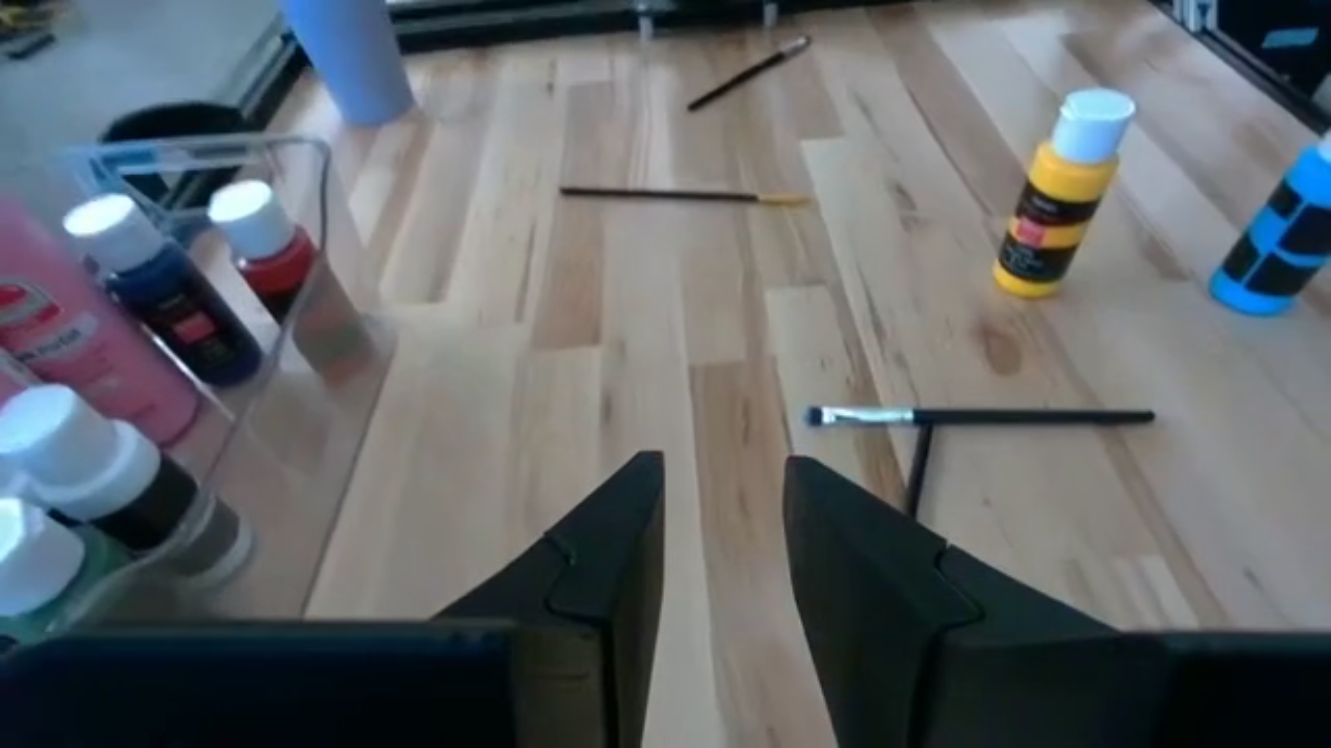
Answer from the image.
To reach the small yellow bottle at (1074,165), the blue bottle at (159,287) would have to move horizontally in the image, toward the right.
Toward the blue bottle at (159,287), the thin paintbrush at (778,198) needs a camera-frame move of 0.299 meters left, 0.071 meters down and 0.117 meters back.
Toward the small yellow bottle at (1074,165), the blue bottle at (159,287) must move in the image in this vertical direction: up.
